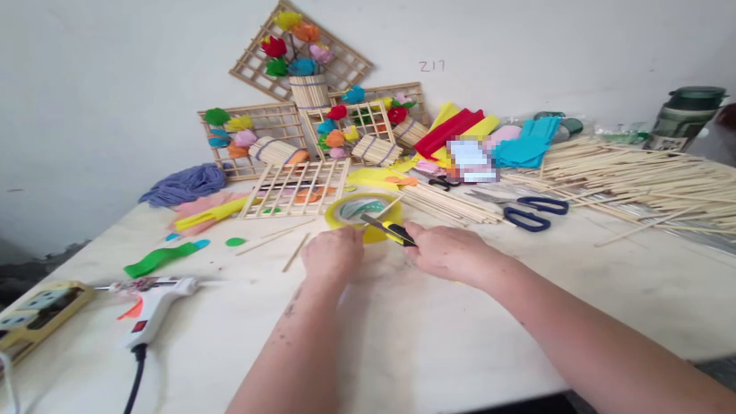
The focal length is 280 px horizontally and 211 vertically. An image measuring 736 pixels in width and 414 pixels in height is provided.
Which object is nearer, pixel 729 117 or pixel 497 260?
pixel 497 260

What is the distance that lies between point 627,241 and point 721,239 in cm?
10.8

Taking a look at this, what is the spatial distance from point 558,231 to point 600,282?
0.108 metres

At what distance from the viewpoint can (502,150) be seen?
59.4 cm

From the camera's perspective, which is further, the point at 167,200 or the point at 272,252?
the point at 167,200

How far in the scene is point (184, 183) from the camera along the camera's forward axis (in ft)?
2.293

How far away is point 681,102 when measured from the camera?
457 millimetres

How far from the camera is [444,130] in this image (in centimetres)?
63.1

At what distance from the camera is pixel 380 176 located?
61.6cm

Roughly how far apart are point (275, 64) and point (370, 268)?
559 mm

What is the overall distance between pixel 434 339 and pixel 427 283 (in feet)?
0.275

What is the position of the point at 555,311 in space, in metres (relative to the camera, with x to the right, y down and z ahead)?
(0.149, 0.110, 0.215)

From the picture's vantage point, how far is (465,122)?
2.155 ft

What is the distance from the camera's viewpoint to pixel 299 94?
0.628 m

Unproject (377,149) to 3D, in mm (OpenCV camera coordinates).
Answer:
(25, -175, 632)

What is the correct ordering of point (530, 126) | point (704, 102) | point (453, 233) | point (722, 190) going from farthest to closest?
point (530, 126) → point (704, 102) → point (722, 190) → point (453, 233)

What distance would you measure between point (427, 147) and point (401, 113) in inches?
5.33

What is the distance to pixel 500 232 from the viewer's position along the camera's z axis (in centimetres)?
40.7

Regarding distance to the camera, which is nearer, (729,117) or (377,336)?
(377,336)

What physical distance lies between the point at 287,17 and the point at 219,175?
0.466 metres

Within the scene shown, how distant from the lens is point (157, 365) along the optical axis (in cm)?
32.9

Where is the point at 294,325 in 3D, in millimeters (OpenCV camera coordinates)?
(-63, 139, 271)

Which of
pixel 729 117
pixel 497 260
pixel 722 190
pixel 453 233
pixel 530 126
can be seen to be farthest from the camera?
pixel 729 117
